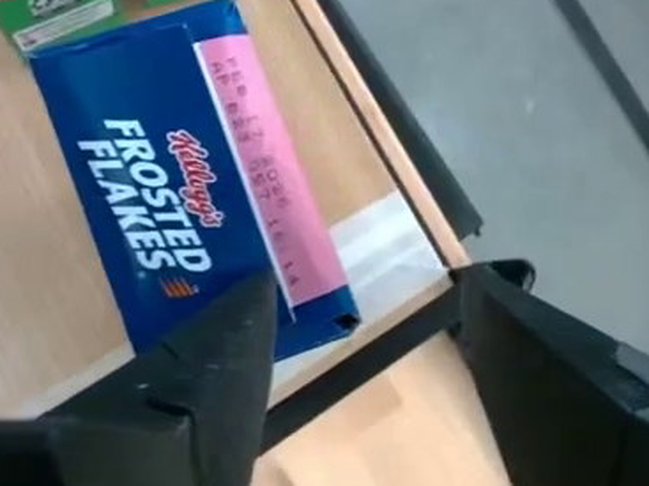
How far across, left or right, is the blue box at (190, 225) from the jaws?
Options: 4 cm right | 4 cm left
4 cm left
Tell me how much farther the gripper must advance to line up with the white strip at (382, 243).
Options: 6 cm | 13 cm
13 cm
